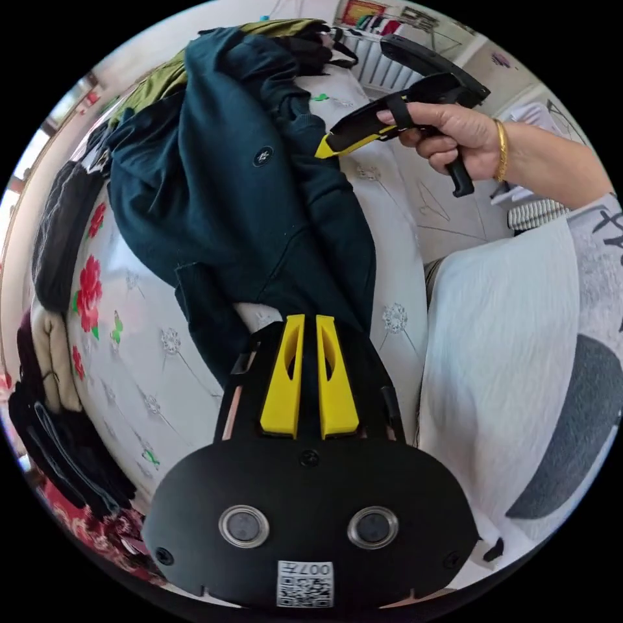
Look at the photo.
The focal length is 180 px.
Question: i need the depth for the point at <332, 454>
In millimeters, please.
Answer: The depth is 47 millimeters.

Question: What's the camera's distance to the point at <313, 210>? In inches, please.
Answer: Depth: 4.9 inches.

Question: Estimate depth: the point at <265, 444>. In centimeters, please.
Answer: About 4.9 centimeters from the camera.

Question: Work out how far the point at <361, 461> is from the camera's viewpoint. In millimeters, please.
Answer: It's about 44 millimeters away.

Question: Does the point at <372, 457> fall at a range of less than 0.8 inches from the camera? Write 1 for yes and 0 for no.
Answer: 0

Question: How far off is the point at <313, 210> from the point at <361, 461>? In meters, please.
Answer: I'd say 0.148 meters.

